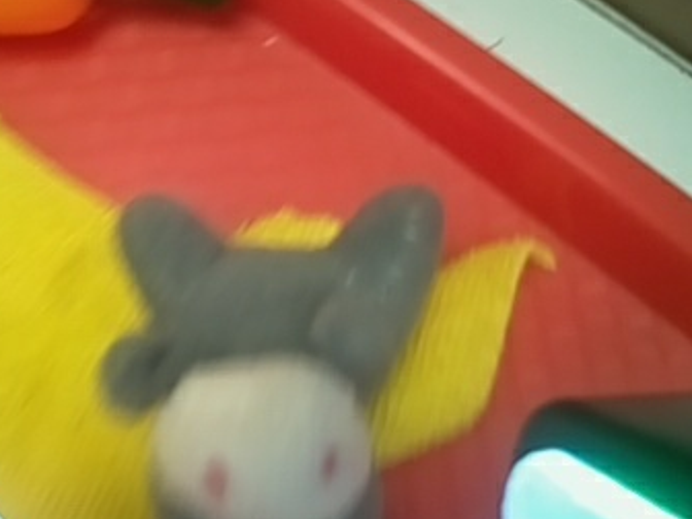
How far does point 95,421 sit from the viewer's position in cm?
12.4

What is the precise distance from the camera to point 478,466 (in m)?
0.139

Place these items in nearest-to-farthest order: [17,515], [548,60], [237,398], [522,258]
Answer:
[237,398] < [17,515] < [522,258] < [548,60]

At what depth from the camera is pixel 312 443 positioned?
92 mm

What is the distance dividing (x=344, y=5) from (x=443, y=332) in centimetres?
7.2

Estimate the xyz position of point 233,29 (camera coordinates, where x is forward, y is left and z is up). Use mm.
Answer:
(158, 26, 54)

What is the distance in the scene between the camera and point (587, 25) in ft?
0.582

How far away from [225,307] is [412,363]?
4.2cm

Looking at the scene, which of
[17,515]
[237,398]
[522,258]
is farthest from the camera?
[522,258]

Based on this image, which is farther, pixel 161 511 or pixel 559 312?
pixel 559 312

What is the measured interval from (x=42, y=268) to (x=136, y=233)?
34 millimetres

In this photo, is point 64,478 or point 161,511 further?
point 64,478

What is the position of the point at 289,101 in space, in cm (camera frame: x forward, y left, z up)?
(15.5, 1.3, 3.6)

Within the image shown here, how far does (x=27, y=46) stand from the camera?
151mm

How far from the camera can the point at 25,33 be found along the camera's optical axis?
15.1 centimetres

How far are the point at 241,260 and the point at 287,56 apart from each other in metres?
0.065

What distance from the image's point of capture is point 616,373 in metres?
0.148

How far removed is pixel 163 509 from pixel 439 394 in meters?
0.057

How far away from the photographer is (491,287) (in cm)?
13.8

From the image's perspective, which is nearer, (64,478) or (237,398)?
(237,398)

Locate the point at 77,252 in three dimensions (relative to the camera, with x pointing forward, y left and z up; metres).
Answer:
(0.135, 0.055, 0.002)

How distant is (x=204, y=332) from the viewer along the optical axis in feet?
0.337
